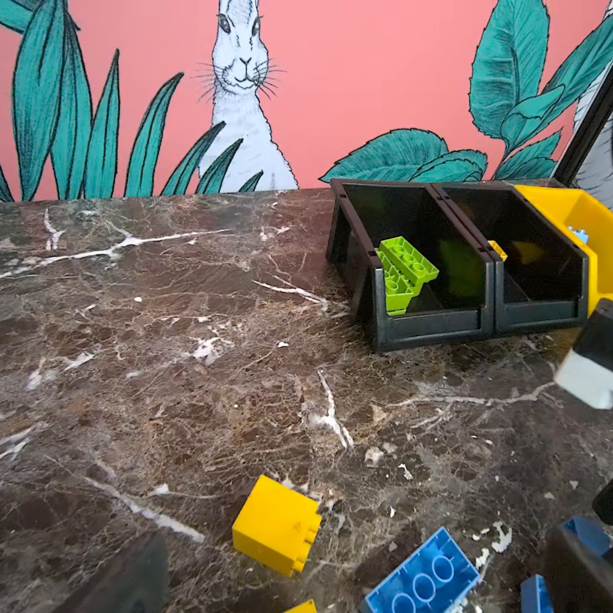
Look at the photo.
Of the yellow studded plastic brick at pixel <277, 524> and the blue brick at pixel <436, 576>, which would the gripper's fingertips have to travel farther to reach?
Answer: The blue brick
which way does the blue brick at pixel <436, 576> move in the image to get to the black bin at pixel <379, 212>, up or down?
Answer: Up
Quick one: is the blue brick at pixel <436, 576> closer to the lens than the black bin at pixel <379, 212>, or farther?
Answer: Closer
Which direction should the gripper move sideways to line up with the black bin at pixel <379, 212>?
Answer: Right
